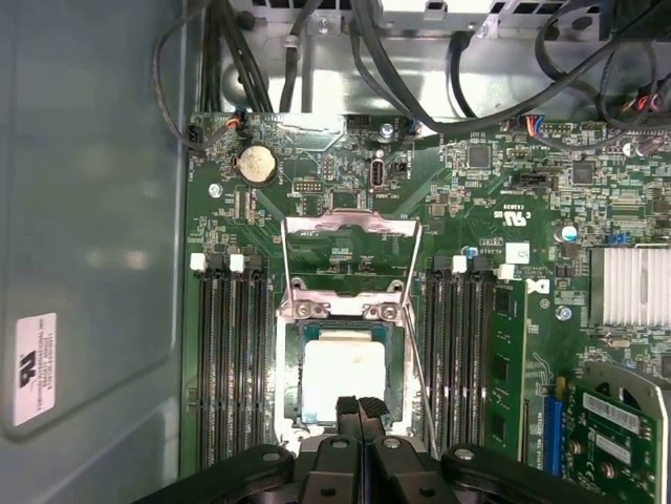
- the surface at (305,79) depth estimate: 25 centimeters.
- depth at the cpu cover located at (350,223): 22 centimeters.
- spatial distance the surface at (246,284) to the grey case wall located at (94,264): 9 centimeters.
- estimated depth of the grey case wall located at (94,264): 15 centimeters.
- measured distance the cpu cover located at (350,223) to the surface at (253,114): 8 centimeters.
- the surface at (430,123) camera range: 21 centimeters.
